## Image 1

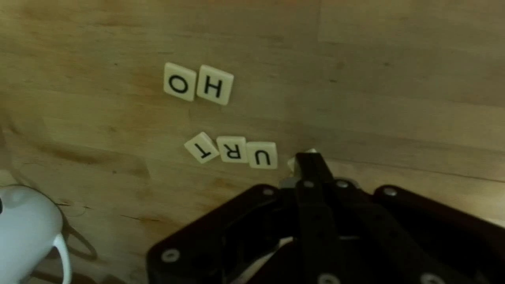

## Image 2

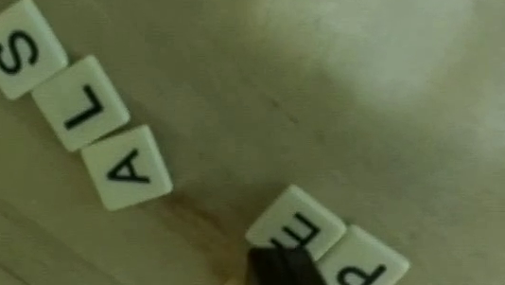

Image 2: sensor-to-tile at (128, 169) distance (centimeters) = 17.5
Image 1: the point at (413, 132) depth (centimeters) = 15.0
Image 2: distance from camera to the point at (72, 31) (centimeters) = 16.8
